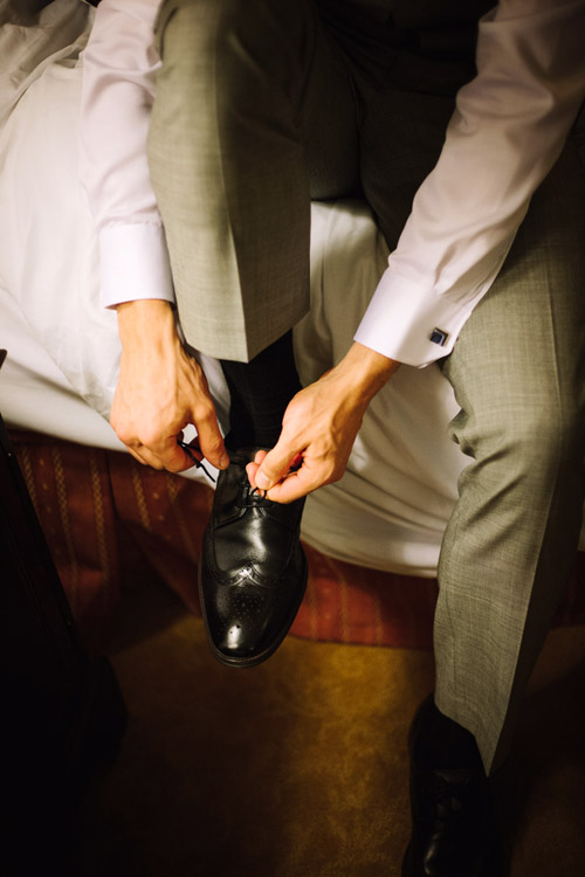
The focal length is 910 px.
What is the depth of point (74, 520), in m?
1.204
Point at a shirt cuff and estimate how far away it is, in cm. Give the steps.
Pixel: (412, 322)
Edges: (363, 318), (462, 325)
Span in the image = sqrt((462 - 363)^2 + (325 - 318)^2) = 99 px
True span ≈ 9.3 cm
Depth = focal length * true span / span in the image = 910 * 9.3 / 99 = 85.5 cm
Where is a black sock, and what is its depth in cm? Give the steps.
Pixel: (260, 394)
Edges: (236, 449), (289, 331)
Span in the image = sqrt((289 - 236)^2 + (449 - 331)^2) = 129 px
True span ≈ 13.3 cm
Depth = focal length * true span / span in the image = 910 * 13.3 / 129 = 93.8 cm
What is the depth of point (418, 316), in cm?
84.1
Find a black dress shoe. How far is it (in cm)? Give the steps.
Pixel: (250, 568)
Edges: (248, 664), (253, 449)
Span in the image = sqrt((253 - 248)^2 + (664 - 449)^2) = 215 px
True span ≈ 22.0 cm
Depth = focal length * true span / span in the image = 910 * 22.0 / 215 = 93.1 cm
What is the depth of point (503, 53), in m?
0.795
